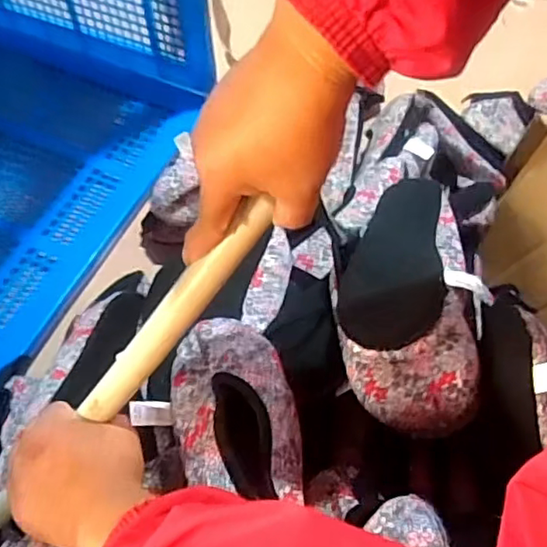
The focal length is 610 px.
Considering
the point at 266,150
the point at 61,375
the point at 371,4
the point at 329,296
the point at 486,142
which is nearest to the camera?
the point at 371,4

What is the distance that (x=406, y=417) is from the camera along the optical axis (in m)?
0.443

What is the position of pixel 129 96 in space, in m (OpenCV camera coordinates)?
(-0.232, -0.285, 0.996)

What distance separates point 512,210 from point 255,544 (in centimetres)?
46.7

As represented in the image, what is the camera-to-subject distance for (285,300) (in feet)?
2.009

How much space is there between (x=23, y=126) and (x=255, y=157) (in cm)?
77.9

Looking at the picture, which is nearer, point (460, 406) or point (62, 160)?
point (460, 406)

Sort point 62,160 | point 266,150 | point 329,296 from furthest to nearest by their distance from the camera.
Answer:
point 62,160 → point 329,296 → point 266,150

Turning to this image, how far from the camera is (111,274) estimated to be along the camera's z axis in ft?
2.770

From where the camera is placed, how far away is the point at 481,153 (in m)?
0.836

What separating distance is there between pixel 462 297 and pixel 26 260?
589mm

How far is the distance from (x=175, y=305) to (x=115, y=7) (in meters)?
0.690

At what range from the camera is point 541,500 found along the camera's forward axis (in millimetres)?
265

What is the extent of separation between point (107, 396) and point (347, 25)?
12.00 inches

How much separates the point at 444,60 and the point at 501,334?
254mm

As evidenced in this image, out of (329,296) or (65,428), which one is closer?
(65,428)

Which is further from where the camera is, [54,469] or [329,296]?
[329,296]

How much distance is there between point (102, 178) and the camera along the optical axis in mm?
901

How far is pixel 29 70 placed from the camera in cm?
104.8

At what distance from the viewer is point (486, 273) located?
0.650 metres

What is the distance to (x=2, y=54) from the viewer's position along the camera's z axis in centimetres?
107.1

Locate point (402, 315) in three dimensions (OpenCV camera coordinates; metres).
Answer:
(0.097, 0.031, 0.451)

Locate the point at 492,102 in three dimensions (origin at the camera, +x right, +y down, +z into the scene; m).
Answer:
(0.304, -0.238, 0.841)
